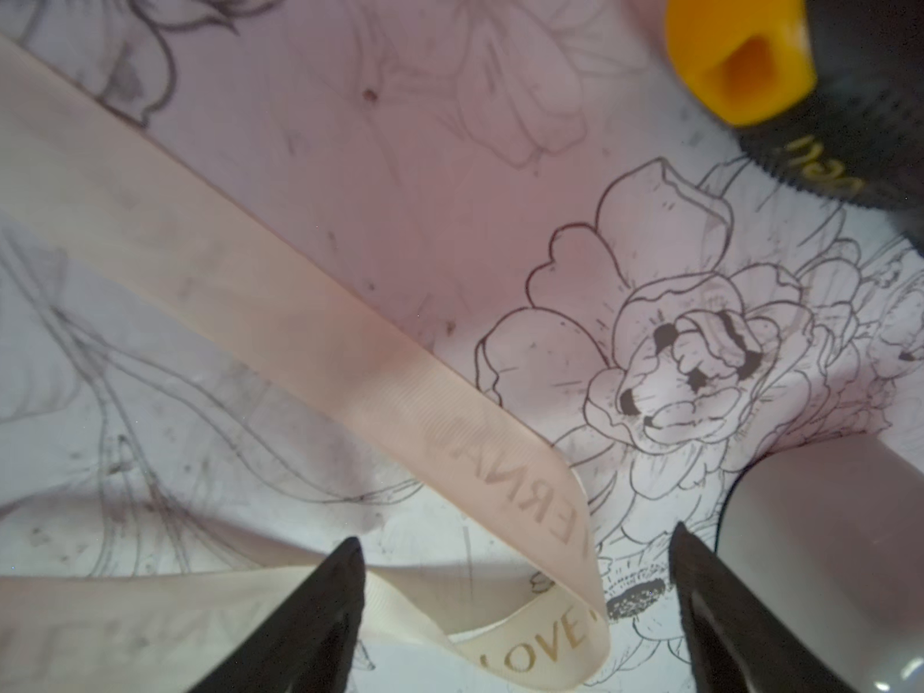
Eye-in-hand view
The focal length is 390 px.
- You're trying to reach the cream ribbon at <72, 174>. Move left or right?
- left
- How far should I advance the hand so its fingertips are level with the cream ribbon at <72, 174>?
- 9 mm
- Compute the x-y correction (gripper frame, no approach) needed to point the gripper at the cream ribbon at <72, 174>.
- 74 mm to the left, then 81 mm up
